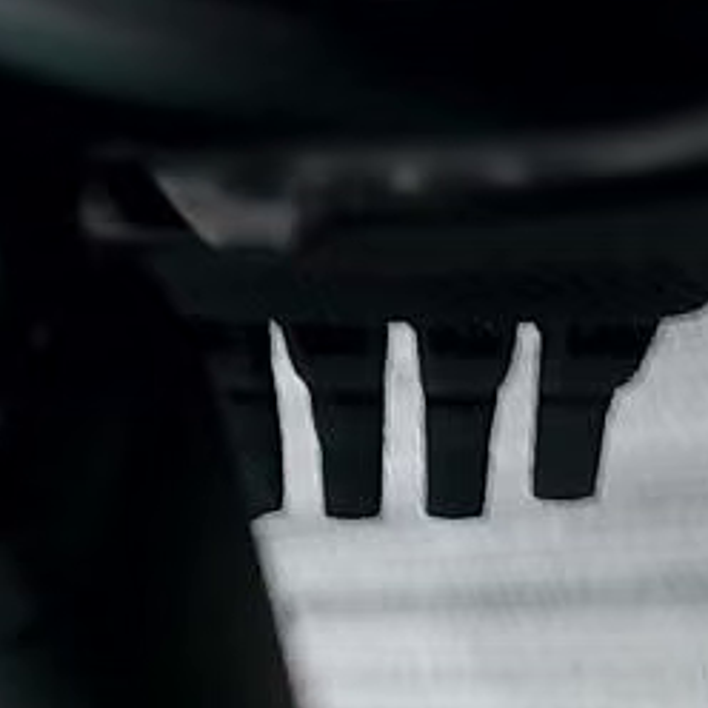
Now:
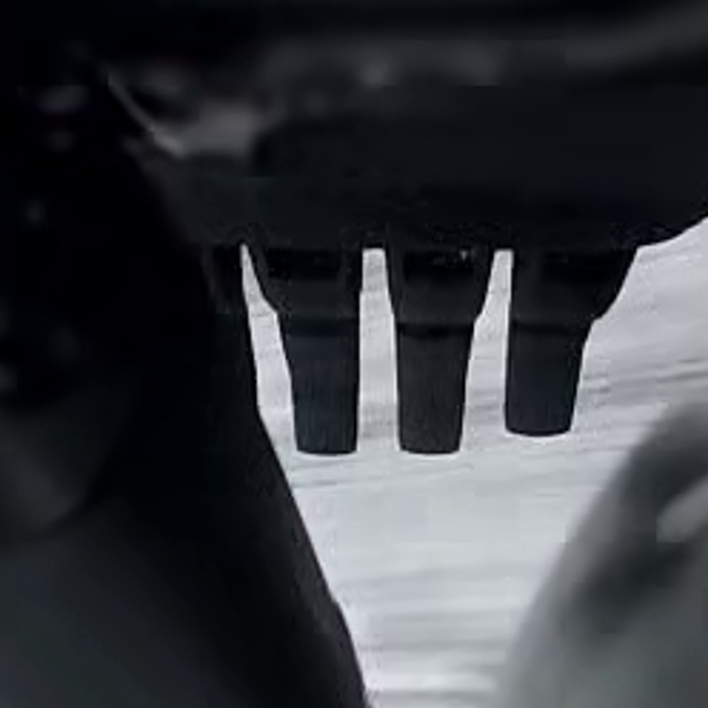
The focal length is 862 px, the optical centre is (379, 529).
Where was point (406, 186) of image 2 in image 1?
on the gripper
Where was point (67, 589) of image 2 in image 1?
on the gripper
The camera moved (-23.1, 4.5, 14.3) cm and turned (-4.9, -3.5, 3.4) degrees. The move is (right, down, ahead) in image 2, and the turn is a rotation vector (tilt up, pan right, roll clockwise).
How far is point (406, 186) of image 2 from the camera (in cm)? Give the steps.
In image 1: it moves with the camera, so can't triangulate
Estimated depth ≈ 6.1 cm
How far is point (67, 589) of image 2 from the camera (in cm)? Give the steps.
In image 1: it moves with the camera, so can't triangulate
Estimated depth ≈ 5.2 cm
